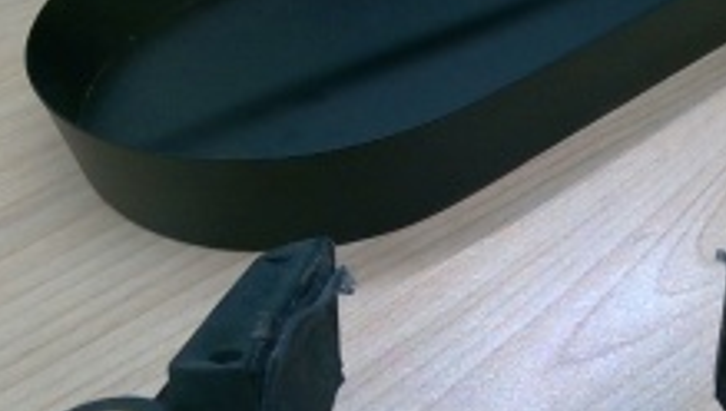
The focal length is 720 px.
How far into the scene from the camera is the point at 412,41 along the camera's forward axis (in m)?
0.247

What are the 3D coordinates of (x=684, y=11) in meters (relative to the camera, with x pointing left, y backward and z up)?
(-0.094, -0.203, 0.057)

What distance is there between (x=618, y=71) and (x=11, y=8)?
0.765ft

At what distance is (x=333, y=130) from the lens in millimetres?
218

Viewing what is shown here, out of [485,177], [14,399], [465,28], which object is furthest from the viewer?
[465,28]

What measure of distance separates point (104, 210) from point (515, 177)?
113mm

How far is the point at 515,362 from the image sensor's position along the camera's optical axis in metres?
0.153

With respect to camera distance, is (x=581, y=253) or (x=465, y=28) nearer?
(x=581, y=253)

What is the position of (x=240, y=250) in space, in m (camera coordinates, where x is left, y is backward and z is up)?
(0.030, -0.189, -0.012)

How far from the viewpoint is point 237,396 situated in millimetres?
71

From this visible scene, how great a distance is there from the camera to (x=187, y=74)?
24.7cm

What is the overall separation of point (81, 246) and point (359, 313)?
7.9cm

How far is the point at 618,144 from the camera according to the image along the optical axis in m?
0.199

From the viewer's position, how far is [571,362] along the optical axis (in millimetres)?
151

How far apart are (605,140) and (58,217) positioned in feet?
0.504

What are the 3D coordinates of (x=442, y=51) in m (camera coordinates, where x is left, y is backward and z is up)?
(-0.027, -0.240, 0.051)

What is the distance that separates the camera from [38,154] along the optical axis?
0.760 feet

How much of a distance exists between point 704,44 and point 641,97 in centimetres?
3.0

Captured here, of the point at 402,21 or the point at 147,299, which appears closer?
the point at 147,299

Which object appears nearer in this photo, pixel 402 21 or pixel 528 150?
pixel 528 150

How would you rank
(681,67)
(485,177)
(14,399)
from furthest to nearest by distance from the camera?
(681,67)
(485,177)
(14,399)

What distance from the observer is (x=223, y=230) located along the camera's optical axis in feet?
0.609

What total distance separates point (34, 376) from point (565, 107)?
14.7 cm
